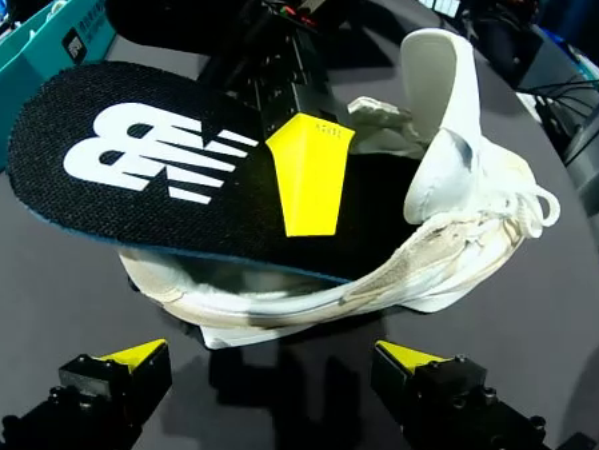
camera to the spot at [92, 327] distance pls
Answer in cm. Approx. 17.5 cm
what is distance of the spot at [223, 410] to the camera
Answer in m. Approx. 0.156 m
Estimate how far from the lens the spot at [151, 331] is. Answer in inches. Approx. 7.0 in
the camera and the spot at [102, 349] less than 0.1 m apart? No
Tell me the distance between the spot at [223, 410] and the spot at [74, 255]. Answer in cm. Approx. 19.2 cm
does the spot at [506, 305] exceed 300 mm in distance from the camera No
